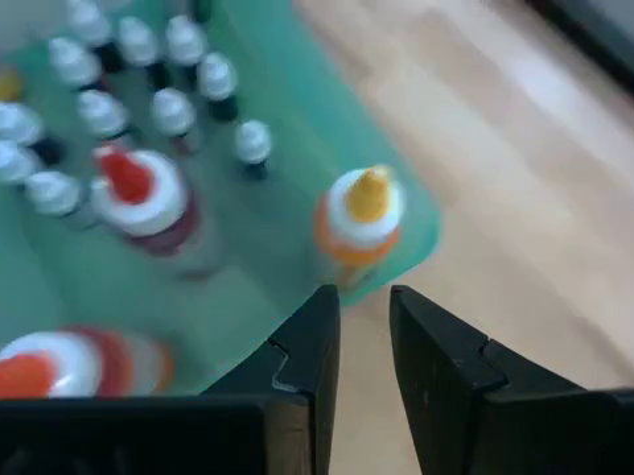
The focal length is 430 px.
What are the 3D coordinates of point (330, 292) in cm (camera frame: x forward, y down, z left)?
(10.4, 1.3, -0.3)

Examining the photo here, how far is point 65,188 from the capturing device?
0.21 metres

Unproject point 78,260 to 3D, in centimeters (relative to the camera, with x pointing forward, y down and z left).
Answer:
(23.7, 1.2, 12.9)

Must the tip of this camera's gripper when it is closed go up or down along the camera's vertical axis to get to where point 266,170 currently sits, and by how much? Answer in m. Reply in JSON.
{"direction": "up", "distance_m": 0.056}

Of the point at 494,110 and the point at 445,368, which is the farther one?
the point at 494,110

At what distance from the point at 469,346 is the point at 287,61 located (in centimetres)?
24.7

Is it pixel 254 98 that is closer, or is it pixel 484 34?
pixel 254 98

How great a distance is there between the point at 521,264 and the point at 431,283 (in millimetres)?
56

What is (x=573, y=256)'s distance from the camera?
0.25 metres

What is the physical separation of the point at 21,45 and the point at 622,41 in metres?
0.39

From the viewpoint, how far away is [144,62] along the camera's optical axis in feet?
0.79

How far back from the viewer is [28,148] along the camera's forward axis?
22.5cm

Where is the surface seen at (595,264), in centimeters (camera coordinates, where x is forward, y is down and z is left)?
(25.2, 1.6, -16.7)

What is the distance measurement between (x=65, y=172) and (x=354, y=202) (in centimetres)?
19.1

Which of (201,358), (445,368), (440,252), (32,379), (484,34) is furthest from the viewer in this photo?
(484,34)

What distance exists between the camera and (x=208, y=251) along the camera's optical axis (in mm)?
204

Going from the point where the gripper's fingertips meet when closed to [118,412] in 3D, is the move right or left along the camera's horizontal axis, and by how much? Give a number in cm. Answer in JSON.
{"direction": "left", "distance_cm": 3.1}

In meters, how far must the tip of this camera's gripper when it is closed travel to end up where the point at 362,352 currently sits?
0.13

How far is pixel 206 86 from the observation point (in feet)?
0.77

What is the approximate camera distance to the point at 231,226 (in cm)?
24.7

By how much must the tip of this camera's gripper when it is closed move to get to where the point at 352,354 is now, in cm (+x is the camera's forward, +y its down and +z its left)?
(12.3, 4.5, -0.4)

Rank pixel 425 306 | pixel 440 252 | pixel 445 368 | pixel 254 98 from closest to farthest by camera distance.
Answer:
pixel 445 368 → pixel 425 306 → pixel 440 252 → pixel 254 98

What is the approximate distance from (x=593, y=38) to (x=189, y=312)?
0.31 metres

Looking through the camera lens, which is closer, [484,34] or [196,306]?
[196,306]

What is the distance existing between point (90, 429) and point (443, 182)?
0.815 feet

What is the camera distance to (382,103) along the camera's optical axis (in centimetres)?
27.3

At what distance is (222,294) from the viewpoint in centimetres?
23.6
